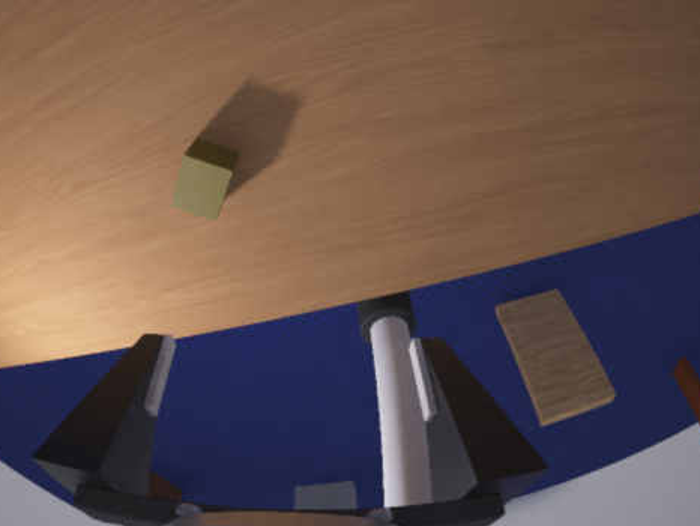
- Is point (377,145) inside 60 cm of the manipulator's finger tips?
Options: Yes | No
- Yes
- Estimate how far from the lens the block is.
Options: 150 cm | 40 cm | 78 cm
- 40 cm
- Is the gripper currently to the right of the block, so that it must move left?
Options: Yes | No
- Yes
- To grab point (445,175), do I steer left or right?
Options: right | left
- right
